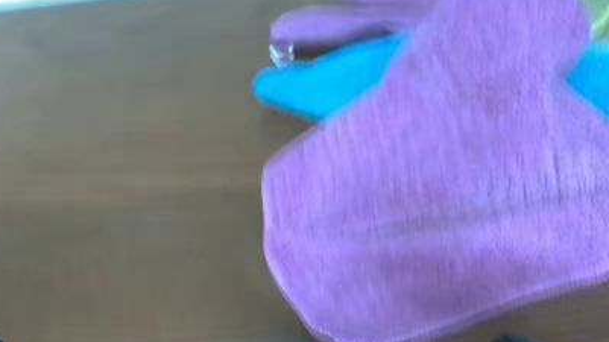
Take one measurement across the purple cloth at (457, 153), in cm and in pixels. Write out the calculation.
Physical size: about 17.8 cm
Edges: (265, 236), (583, 100)
Apparent size = sqrt((583 - 265)^2 + (236 - 100)^2) = 346 px
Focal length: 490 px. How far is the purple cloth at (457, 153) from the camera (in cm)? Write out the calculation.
Depth = focal length * physical size / apparent size = 490 * 17.8 / 346 = 25.2 cm
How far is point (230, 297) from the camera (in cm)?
27.4
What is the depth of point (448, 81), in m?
0.25
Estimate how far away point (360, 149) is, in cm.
27.0
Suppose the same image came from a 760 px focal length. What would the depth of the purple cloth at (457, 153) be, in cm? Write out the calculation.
Depth = focal length * physical size / apparent size = 760 * 17.8 / 346 = 39.1 cm
